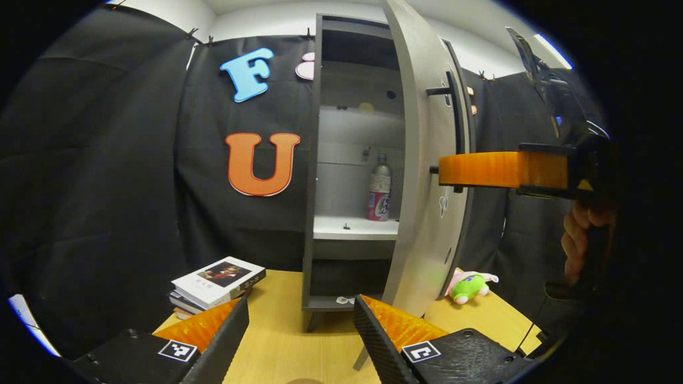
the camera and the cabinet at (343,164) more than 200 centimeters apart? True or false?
false
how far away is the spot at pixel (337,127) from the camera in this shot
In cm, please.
The spot at pixel (337,127) lies at roughly 65.4 centimeters from the camera.
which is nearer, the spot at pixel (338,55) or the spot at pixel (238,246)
Between the spot at pixel (238,246) and the spot at pixel (338,55), the nearer to the camera turns out to be the spot at pixel (338,55).
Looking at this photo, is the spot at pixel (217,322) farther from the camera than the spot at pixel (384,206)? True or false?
false
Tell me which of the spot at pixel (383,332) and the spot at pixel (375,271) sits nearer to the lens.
From the camera's viewpoint, the closer of the spot at pixel (383,332) and the spot at pixel (375,271) is the spot at pixel (383,332).
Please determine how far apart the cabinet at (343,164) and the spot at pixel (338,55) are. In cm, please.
As the crow flies, the cabinet at (343,164) to the spot at pixel (338,55) is 42.6 centimeters.
